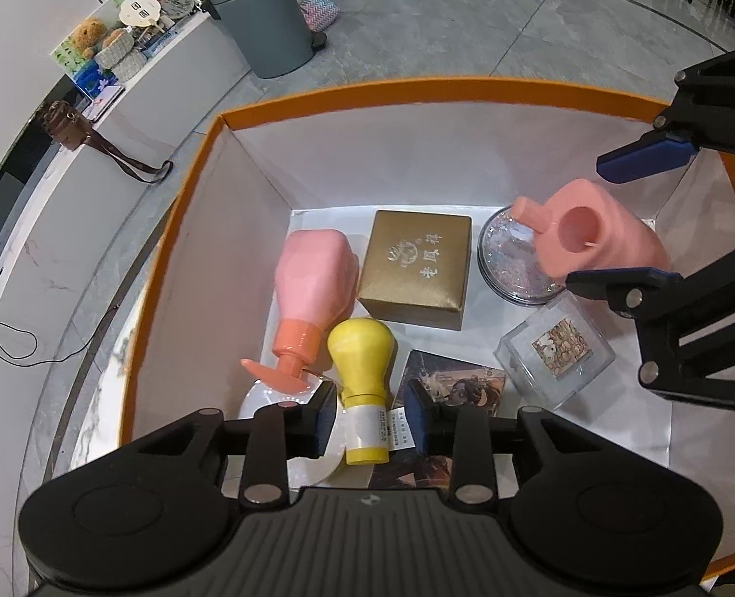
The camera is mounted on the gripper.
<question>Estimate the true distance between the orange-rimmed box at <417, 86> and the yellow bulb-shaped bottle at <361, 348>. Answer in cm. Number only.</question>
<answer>14.1</answer>
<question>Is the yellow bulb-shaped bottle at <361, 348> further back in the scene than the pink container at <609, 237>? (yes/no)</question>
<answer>yes</answer>
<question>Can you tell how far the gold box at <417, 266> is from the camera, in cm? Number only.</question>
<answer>19.4</answer>
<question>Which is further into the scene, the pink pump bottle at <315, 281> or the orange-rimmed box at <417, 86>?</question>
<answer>pink pump bottle</answer>
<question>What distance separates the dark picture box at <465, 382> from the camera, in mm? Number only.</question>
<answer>188</answer>
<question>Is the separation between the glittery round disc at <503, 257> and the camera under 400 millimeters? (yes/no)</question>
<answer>yes</answer>
